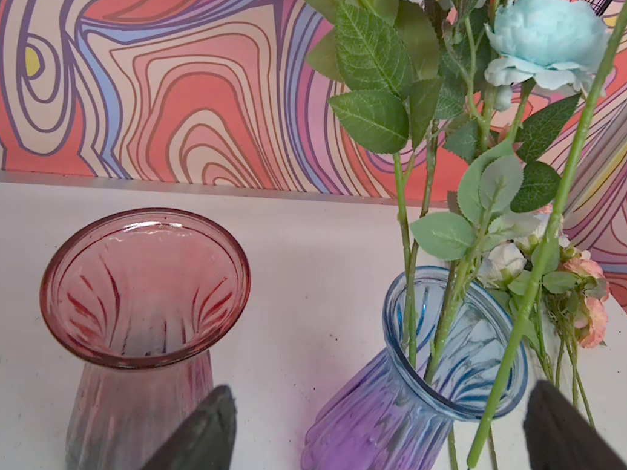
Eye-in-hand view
Would you say pixel (246, 430) or pixel (229, 250) is farther from the camera? Use a full sentence. Of the pair pixel (246, 430) and pixel (229, 250), the one farther out is pixel (246, 430).
How far off is pixel (594, 433) from whoever took this picture? Round it. Use a full sentence. As far as I can tell, pixel (594, 433) is 7 cm from the camera.
Is pixel (587, 459) at less than 17 cm from the camera? (Y/N) Y
Give me the range from the camera to pixel (431, 299). Round it. Use a full sentence. Looking through the camera, pixel (431, 299) is about 29 cm away.
what depth is pixel (433, 444) at
Round it. Use a full sentence. From where the picture was taken, pixel (433, 444) is about 29 cm away.
